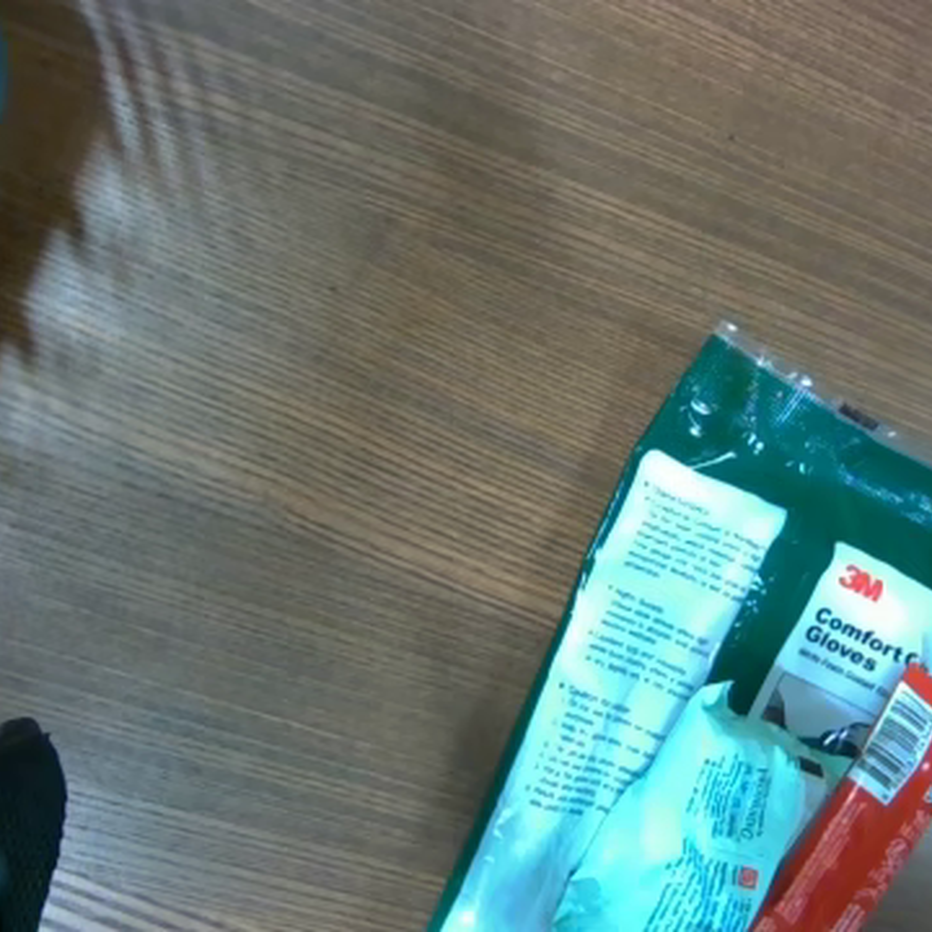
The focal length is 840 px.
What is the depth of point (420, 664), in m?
0.268
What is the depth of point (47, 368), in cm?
24.9
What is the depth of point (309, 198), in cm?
26.1
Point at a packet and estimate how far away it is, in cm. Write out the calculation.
Position in the image: (842, 865)
Edge pixels: (835, 797), (912, 846)
Size in pixels = √((912 − 835)² + (846 − 797)²) = 91 px
Real size ≈ 2.7 cm
Depth = focal length × real size ÷ size in pixels = 840 × 2.7 ÷ 91 = 24.9 cm
